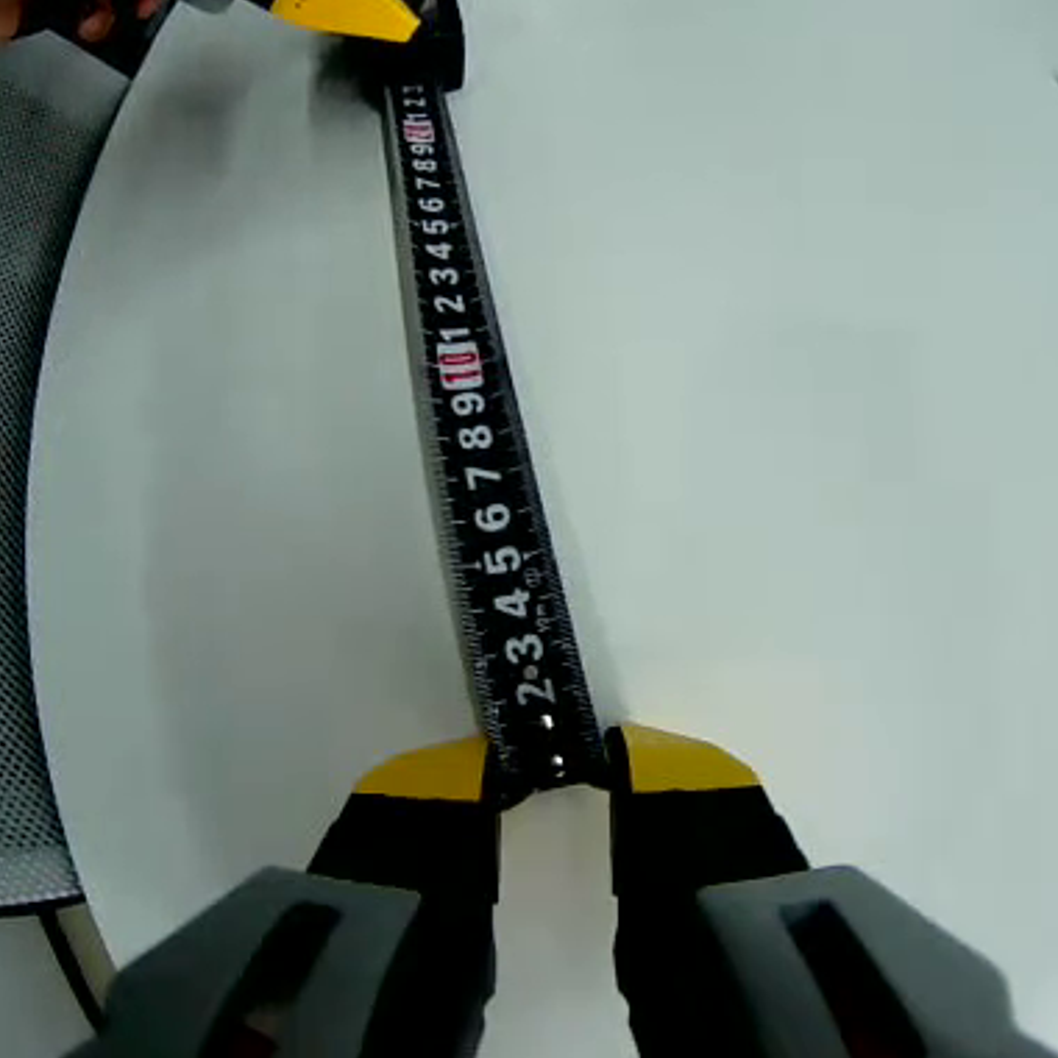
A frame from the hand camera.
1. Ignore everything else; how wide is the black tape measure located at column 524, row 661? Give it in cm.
roughly 2.4 centimeters
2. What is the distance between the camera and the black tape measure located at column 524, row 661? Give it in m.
roughly 0.117 meters
